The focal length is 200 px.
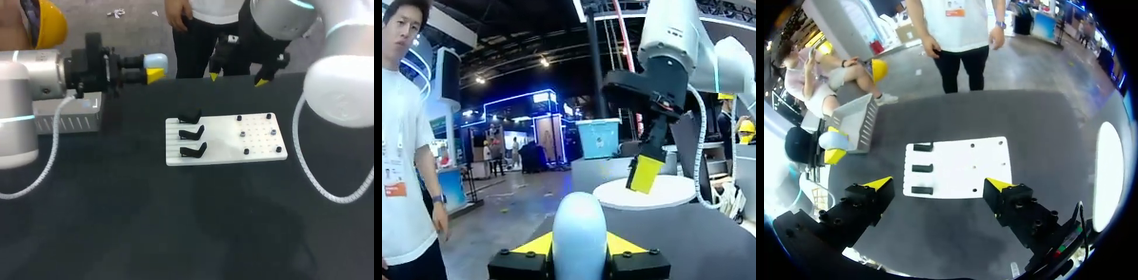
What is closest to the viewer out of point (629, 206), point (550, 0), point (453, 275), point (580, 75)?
point (629, 206)

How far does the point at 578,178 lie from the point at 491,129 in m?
5.548

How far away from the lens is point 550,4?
11.613 feet

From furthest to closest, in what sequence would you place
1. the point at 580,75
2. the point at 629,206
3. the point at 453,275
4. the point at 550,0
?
the point at 580,75, the point at 550,0, the point at 453,275, the point at 629,206

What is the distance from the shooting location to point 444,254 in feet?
5.188

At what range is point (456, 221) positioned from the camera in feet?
8.397

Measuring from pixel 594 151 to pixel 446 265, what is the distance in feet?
5.890

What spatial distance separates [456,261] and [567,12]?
480.3cm

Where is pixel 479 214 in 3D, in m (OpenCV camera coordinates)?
(-1.497, 1.191, 2.919)

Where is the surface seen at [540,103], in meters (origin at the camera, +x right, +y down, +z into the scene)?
(-0.910, -1.158, 6.292)

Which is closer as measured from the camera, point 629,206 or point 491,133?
point 629,206

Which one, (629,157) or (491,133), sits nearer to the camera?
(629,157)

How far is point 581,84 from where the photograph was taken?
583.9 centimetres

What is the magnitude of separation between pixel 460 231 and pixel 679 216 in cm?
263.6

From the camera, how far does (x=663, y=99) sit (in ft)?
0.715

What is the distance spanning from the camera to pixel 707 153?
7.584ft

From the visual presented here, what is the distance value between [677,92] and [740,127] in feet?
7.523

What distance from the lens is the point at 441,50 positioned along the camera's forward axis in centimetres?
278.3

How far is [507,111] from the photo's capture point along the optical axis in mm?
6493

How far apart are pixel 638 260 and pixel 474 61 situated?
21.442 feet

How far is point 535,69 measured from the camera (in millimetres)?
6197

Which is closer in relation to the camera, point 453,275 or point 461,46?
point 453,275

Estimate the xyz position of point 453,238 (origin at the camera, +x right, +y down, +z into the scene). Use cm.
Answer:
(-146.5, 118.1, 196.1)
